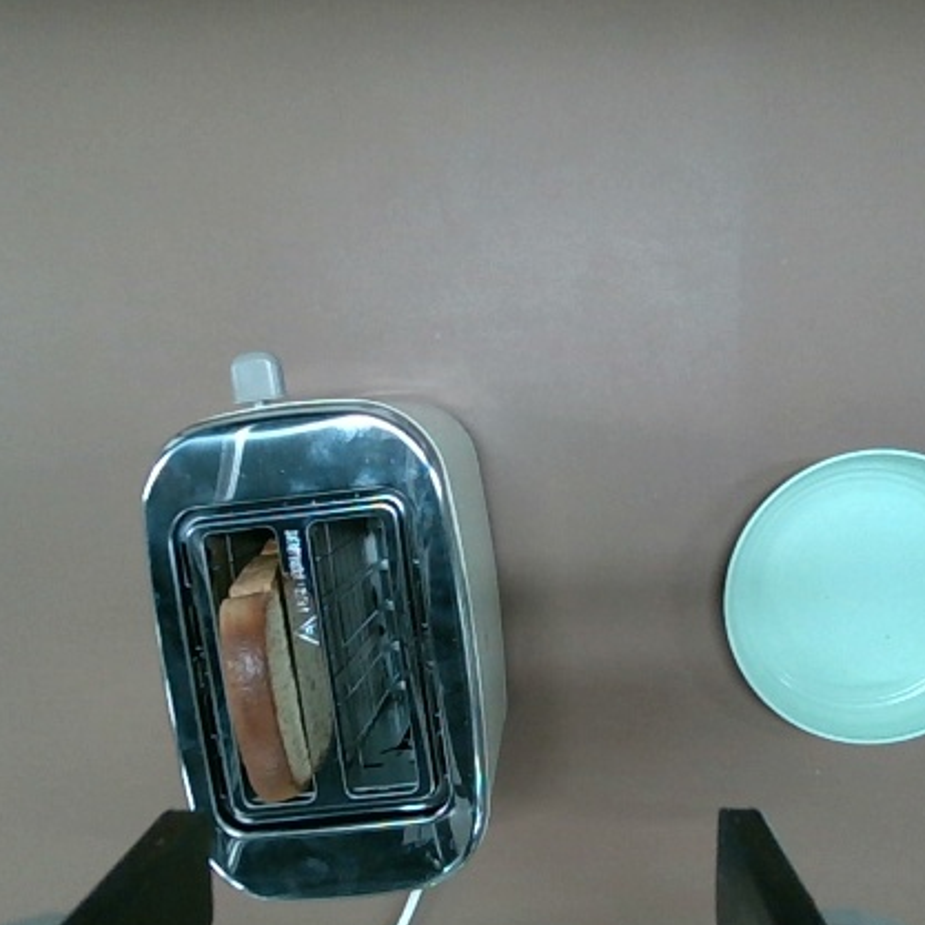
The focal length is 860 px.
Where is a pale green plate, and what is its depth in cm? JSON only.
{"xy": [877, 597], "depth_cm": 58.1}
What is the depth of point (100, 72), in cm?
56.5
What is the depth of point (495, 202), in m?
0.566
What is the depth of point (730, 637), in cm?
57.2
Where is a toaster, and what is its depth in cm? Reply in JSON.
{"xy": [327, 637], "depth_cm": 42.7}
